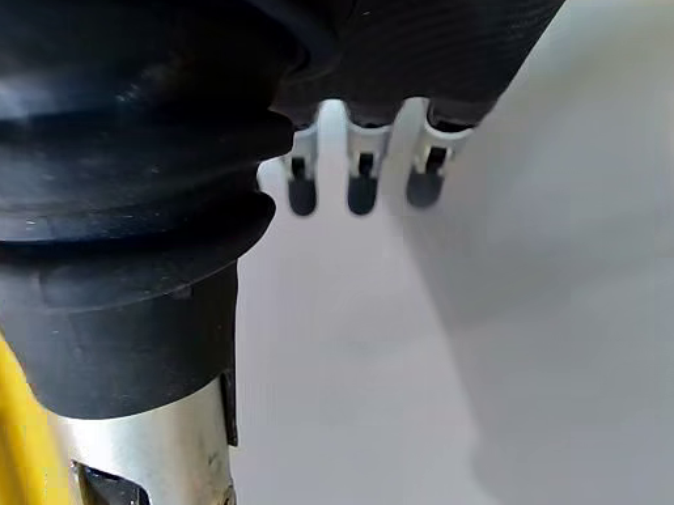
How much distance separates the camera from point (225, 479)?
About 3.5 in
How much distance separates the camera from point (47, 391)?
About 2.4 in
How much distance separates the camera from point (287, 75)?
About 2.7 in
